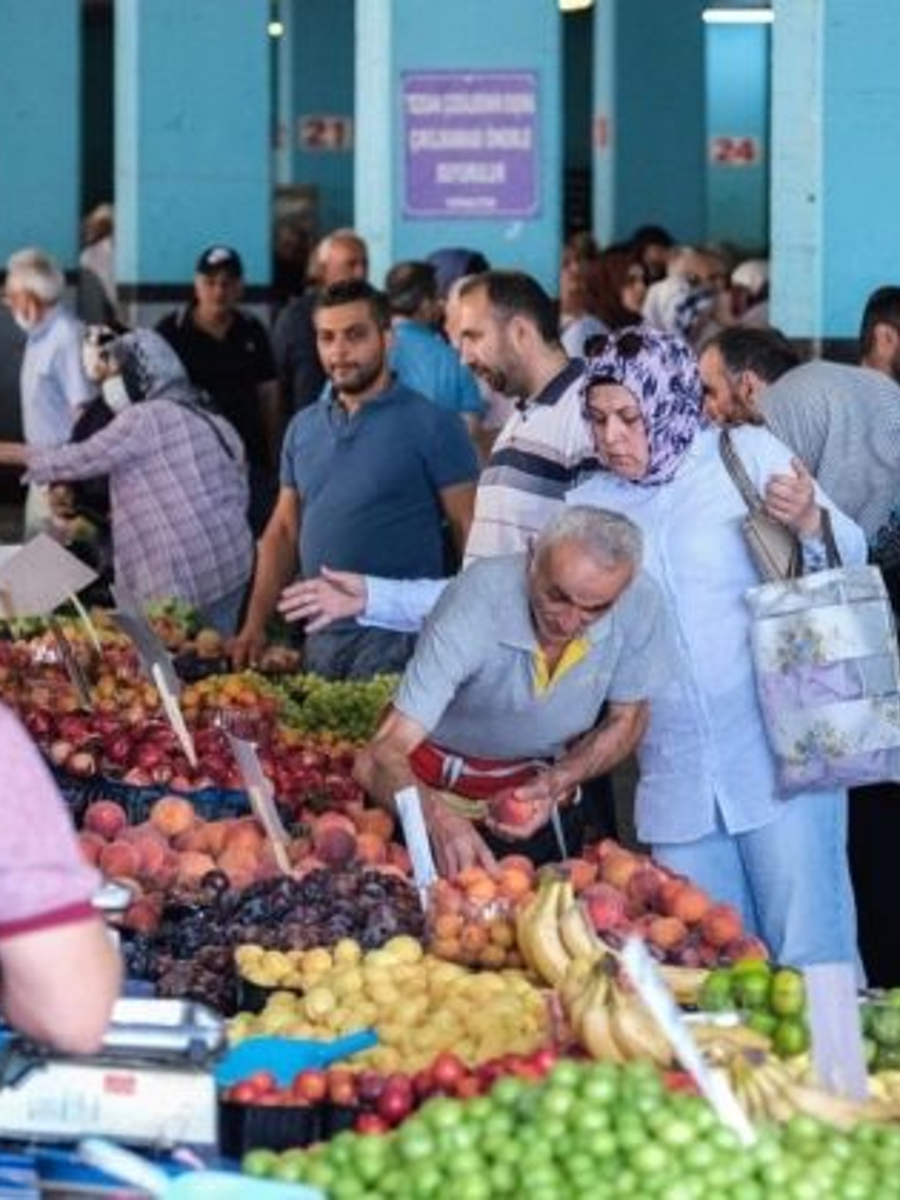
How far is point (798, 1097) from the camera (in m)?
5.184
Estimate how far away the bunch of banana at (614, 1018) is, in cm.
558.2
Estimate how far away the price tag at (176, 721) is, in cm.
782.0
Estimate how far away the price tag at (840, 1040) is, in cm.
525.0
